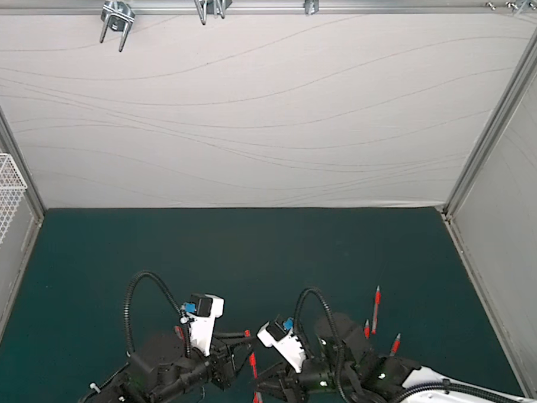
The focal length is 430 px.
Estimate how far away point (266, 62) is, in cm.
93.2
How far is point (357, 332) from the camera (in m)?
0.639
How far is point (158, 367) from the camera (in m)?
0.583
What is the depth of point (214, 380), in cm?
69.0
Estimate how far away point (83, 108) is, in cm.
102.1
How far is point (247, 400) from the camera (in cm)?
88.4
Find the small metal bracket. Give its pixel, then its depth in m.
(312, 5), 0.797 m
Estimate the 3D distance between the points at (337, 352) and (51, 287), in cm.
73.6
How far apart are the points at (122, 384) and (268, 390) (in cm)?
26.1
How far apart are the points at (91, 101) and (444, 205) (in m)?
1.010
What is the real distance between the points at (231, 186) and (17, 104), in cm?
55.7
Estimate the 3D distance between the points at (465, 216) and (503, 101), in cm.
33.9
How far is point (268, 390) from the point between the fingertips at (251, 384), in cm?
3.4
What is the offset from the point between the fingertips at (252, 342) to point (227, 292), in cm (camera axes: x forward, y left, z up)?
-4.7, 4.4, 9.2
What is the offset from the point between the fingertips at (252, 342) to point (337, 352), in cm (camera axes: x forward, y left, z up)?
-11.9, -11.9, 1.0
